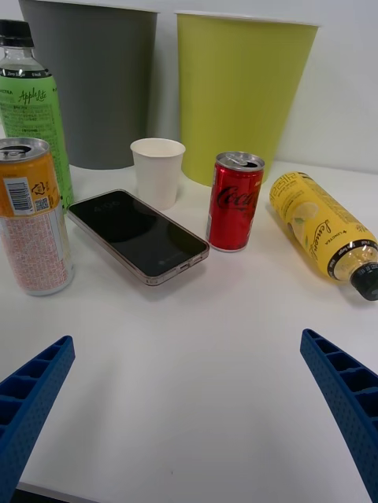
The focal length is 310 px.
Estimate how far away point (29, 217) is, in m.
0.24
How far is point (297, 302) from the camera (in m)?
0.31
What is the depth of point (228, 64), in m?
0.39
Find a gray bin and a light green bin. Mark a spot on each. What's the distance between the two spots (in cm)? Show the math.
Gray bin: pixel (91, 82), depth ≈ 43.7 cm
Light green bin: pixel (239, 94), depth ≈ 41.2 cm
Difference in the image plane ≈ 20.9 cm
Depth difference = 43.7 − 41.2 = 2.5 cm
Distance = √(difference in the image plane² + depth difference²) = √(20.9² + 2.5²) = 21.0 cm
